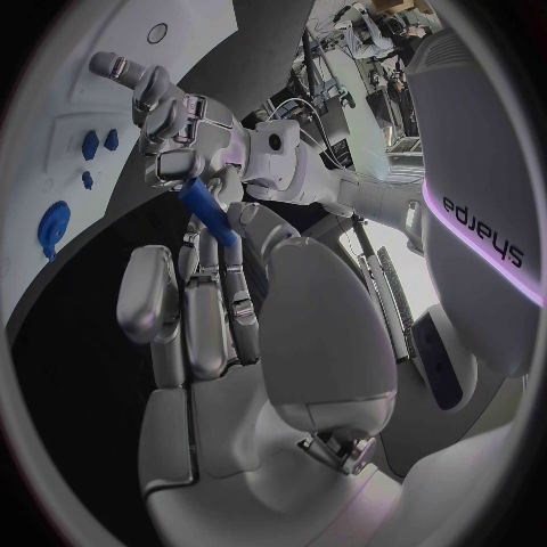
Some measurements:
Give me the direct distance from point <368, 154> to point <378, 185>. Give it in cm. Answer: 319
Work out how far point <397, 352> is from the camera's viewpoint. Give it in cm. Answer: 39
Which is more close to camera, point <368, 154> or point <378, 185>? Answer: point <378, 185>
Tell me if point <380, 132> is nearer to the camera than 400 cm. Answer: yep
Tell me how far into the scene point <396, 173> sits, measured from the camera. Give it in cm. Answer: 229
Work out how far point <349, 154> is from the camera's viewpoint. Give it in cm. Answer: 254
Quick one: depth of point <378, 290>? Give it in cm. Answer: 53
